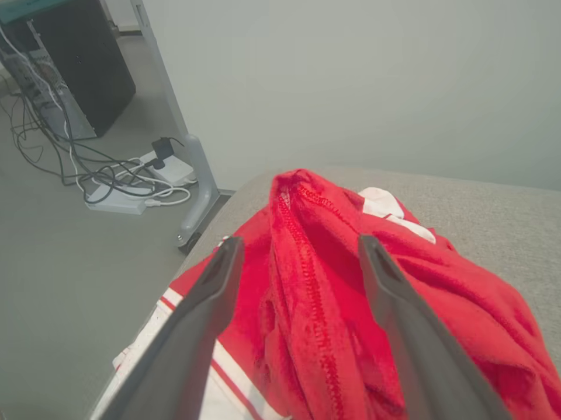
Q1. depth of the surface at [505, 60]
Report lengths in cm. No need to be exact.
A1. Roughly 38cm.

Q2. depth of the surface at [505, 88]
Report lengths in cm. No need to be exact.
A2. 40cm, roughly.

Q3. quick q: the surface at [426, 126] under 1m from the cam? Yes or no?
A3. yes

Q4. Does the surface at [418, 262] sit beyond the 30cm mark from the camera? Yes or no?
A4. no

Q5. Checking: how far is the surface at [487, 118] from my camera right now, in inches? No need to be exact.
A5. Maybe 17in.

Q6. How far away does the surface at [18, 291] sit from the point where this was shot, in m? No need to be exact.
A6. I'd say 0.71m.

